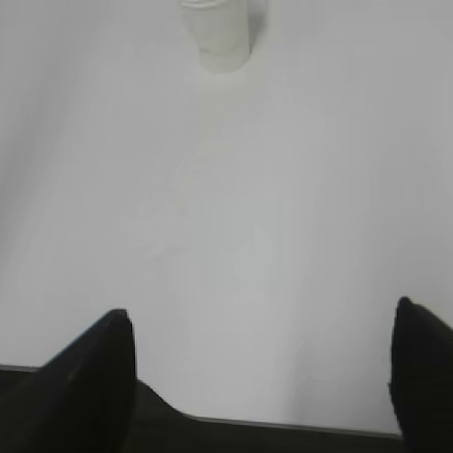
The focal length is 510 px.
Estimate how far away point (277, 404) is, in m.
0.346
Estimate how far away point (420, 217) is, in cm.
40.8
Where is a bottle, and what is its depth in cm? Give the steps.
Pixel: (217, 23)
Edge pixels: (192, 36), (248, 36)
Size in the image = 248 - 192 = 56 px
Physical size: about 5.3 cm
Depth = focal length * physical size / size in the image = 510 * 5.3 / 56 = 48.3 cm
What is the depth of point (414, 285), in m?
0.379
